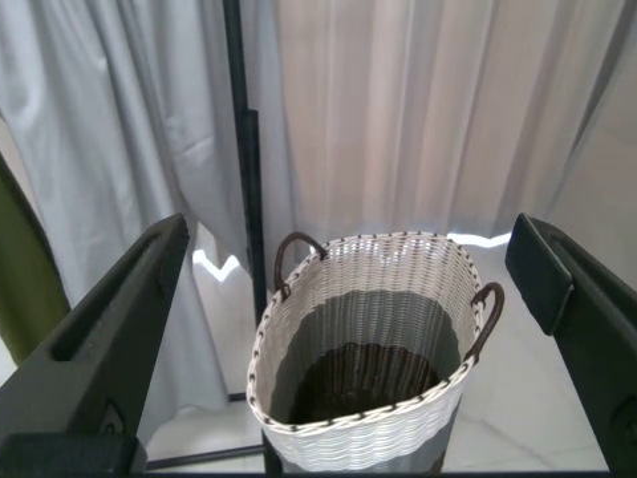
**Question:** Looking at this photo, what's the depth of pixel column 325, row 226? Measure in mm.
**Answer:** approximately 1531 mm

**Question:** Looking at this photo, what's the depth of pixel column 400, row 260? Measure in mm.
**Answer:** approximately 913 mm

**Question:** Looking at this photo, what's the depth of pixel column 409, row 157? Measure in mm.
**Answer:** approximately 1420 mm

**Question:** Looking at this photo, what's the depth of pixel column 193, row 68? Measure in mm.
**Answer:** approximately 549 mm

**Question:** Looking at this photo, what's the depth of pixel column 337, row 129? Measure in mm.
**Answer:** approximately 1324 mm

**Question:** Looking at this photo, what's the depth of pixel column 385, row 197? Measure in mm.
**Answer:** approximately 1494 mm

